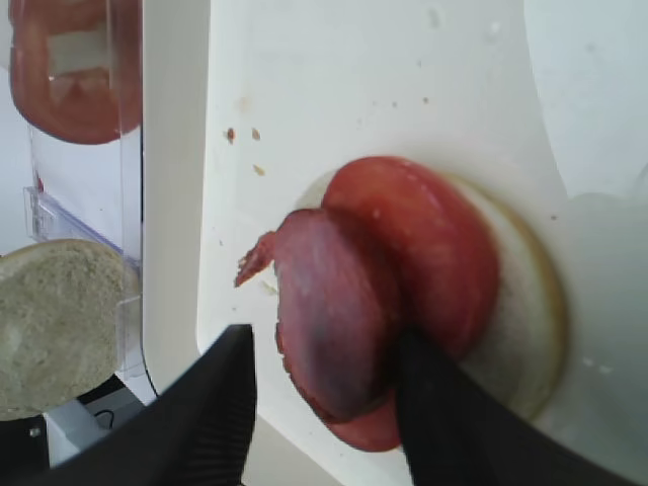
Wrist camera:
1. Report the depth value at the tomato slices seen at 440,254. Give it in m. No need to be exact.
That's 0.12 m.
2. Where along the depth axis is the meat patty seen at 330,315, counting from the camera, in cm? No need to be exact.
The camera is 12 cm from the meat patty seen at 330,315.
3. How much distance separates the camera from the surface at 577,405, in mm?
130 mm or so.
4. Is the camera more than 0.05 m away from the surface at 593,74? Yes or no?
Yes
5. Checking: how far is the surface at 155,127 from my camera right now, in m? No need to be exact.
I'd say 0.20 m.
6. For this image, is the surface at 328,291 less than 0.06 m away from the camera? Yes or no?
No
